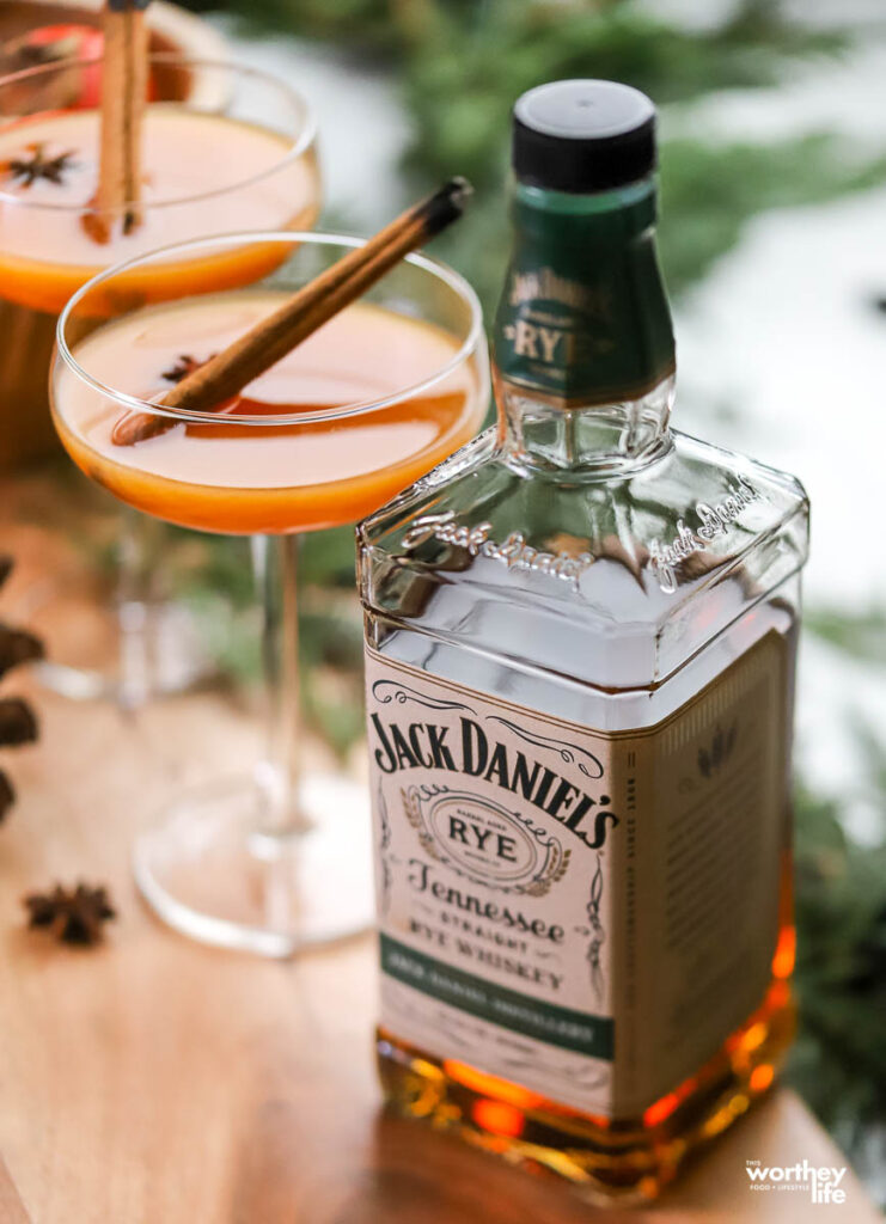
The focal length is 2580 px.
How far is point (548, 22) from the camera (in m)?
0.963
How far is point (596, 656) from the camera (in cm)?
54.2
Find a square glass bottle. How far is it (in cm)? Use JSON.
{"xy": [580, 715], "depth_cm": 54.8}
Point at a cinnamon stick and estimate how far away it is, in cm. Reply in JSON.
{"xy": [300, 316], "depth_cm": 58.9}
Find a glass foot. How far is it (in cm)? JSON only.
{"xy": [261, 867], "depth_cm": 72.6}
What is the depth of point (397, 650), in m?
0.566
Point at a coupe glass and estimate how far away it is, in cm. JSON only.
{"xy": [276, 496], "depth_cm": 60.2}
